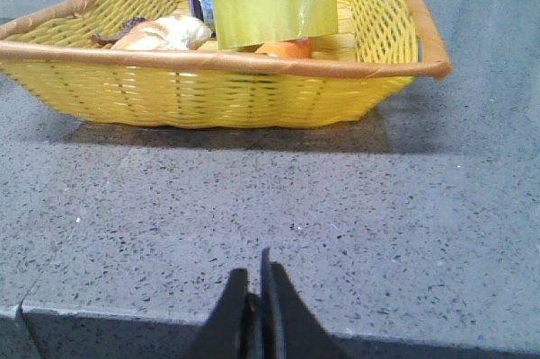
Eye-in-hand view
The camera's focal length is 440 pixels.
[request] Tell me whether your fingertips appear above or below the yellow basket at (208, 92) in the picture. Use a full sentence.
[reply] In the picture, the fingertips are below the yellow basket at (208, 92).
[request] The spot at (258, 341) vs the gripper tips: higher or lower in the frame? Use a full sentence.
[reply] In the frame, the spot at (258, 341) appears lower than the gripper tips.
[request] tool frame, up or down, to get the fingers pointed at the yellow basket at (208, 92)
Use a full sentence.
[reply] You'd move up.
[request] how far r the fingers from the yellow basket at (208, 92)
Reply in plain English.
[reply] Distance from the fingertips to the yellow basket at (208, 92): 179 mm.
